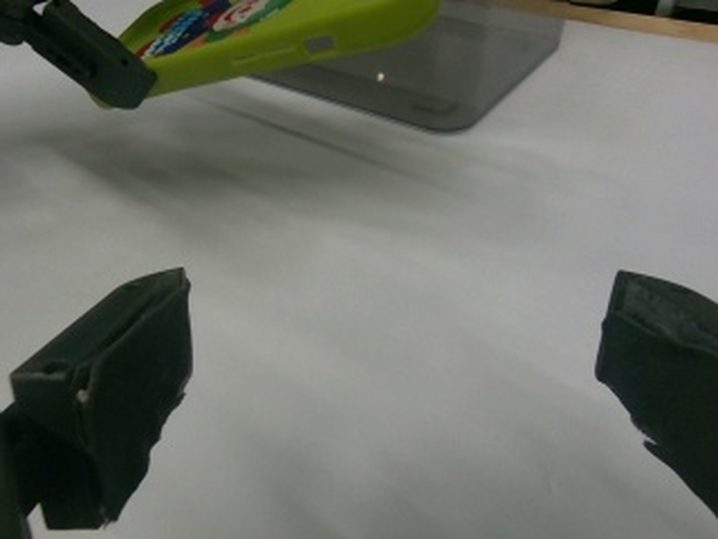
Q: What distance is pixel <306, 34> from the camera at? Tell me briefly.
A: I'd estimate 16.0 cm.
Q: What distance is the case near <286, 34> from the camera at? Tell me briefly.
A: I'd estimate 16.2 cm.
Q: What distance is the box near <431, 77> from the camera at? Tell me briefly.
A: I'd estimate 26.0 cm.
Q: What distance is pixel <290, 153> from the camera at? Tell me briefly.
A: I'd estimate 27.4 cm.
